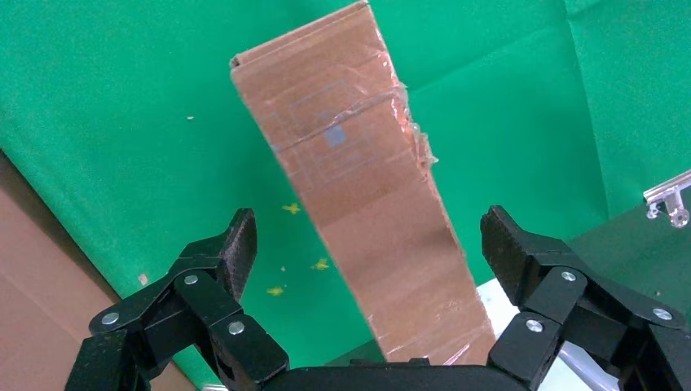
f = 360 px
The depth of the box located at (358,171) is 0.14 meters.
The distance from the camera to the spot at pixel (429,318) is 0.16 meters.
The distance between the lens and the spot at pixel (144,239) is 0.38 meters.
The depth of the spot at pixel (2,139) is 0.32 meters.
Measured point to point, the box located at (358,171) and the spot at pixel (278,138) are 0.03 meters apart.
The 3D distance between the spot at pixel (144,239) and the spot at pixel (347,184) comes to 0.33 meters.
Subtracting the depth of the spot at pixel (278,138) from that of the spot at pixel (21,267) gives 0.19 meters.
